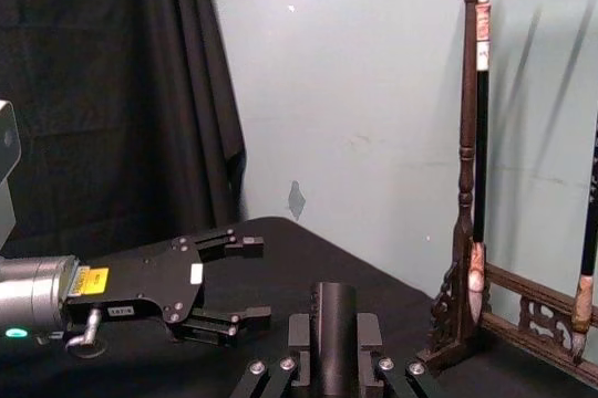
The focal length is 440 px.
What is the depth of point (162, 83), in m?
0.871
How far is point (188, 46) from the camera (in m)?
0.880
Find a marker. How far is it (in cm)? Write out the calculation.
Location: (332, 336)
Edge pixels: (310, 349), (357, 349)
Span in pixels = 357 − 310 = 47 px
Actual span ≈ 1.5 cm
Distance from the camera = focal length × actual span ÷ span in pixels = 440 × 1.5 ÷ 47 = 14.0 cm
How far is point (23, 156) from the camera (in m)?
0.753
